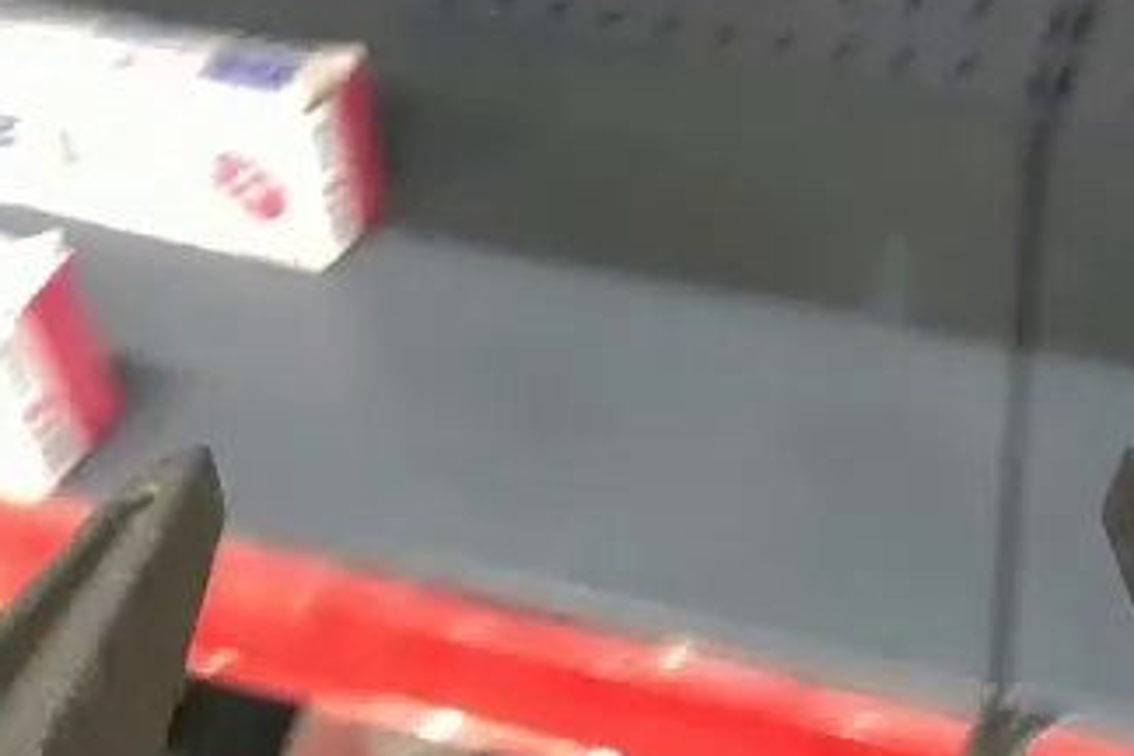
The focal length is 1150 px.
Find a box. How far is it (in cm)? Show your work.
Pixel: (173, 131)
Edge pixels: (72, 216), (106, 15)
Span in the image = √((106 - 72)² + (216 - 15)²) = 204 px
True span ≈ 7.0 cm
Depth = focal length × true span / span in the image = 1150 × 7.0 / 204 = 39.5 cm
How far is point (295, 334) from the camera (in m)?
0.386
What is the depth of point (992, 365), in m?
0.373
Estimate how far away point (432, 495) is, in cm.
34.2
